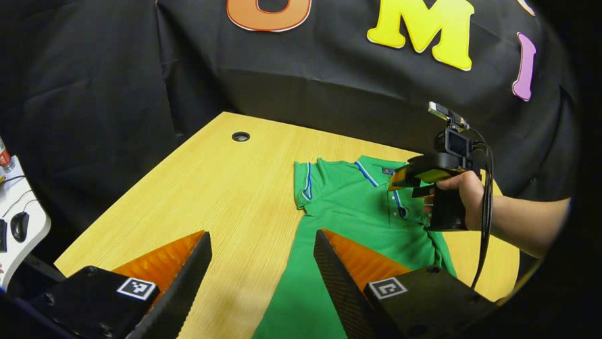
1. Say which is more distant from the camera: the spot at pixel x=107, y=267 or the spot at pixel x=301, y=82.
The spot at pixel x=301, y=82.
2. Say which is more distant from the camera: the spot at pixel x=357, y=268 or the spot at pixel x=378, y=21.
The spot at pixel x=378, y=21.
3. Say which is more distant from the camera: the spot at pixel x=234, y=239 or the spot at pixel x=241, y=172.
The spot at pixel x=241, y=172.
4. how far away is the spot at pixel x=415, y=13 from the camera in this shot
Roughly 37.7 centimeters.
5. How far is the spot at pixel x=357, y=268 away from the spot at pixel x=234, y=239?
Roughly 27.9 centimeters.
